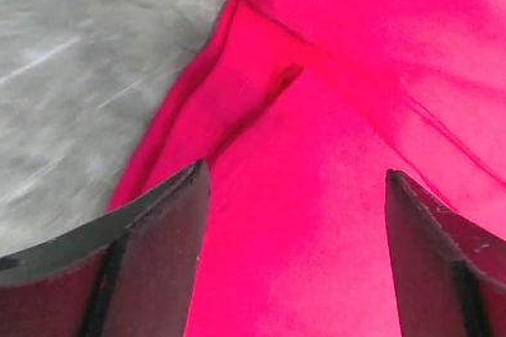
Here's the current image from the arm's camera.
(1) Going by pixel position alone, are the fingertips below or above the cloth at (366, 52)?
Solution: Below.
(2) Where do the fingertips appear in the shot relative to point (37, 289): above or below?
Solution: Above.
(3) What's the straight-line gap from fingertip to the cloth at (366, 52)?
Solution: 0.078 m.
